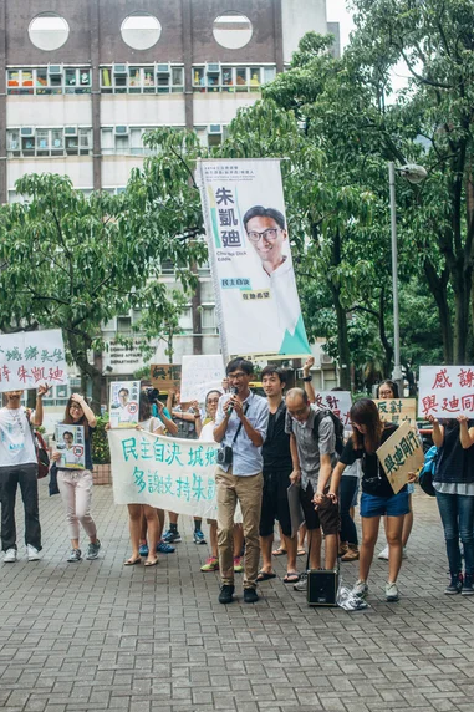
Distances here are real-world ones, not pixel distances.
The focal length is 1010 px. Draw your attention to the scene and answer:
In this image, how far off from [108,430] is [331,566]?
319cm

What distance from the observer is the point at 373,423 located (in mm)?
7822

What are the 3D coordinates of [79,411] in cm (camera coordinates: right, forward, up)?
(-162, 1032, -57)

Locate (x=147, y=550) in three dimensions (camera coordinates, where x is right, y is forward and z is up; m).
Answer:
(-0.92, 10.33, -2.00)

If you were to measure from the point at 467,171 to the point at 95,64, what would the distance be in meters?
30.4

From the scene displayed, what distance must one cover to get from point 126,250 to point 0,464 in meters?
6.69

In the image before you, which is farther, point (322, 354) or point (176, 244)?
point (322, 354)

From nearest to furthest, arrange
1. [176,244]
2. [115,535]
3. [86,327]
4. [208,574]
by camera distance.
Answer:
[208,574] → [115,535] → [176,244] → [86,327]

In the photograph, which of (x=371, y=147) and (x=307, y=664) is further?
(x=371, y=147)

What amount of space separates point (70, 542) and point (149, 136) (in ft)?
23.9

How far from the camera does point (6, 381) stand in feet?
33.3

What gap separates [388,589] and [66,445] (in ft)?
12.2

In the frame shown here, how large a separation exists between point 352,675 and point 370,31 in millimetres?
13529

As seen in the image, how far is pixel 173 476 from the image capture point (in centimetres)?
972

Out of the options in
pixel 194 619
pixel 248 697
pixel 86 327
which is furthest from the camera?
pixel 86 327

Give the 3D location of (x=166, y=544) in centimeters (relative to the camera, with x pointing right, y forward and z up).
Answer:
(-75, 1061, -199)

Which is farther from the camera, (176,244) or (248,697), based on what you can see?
(176,244)

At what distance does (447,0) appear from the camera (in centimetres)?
1623

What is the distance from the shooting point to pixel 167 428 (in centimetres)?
1065

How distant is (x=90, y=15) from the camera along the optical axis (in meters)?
45.1

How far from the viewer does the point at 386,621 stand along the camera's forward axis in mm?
7303

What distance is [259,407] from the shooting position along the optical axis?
8.20 meters

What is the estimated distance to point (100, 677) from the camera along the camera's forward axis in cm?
596
